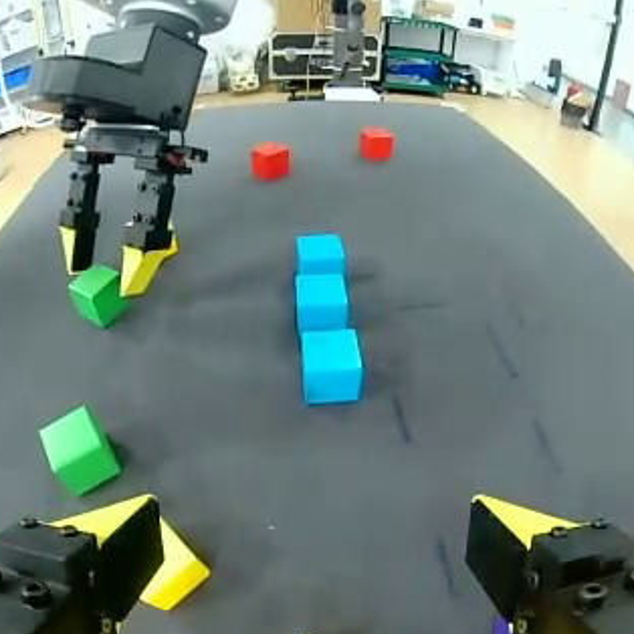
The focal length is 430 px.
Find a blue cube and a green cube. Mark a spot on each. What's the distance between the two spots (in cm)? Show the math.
Blue cube: pixel (332, 356), depth: about 22.6 cm
Green cube: pixel (77, 449), depth: about 17.9 cm
Offset across the image: about 13.2 cm
Depth offset = 22.6 - 17.9 = 4.7 cm
Distance = sqrt(offset across the image^2 + depth offset^2) = sqrt(13.2^2 + 4.7^2) = 14.0 cm
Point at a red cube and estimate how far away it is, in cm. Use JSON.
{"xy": [269, 160], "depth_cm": 40.8}
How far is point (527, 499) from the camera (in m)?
0.202
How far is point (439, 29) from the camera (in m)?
3.339
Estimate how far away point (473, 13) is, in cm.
326.9
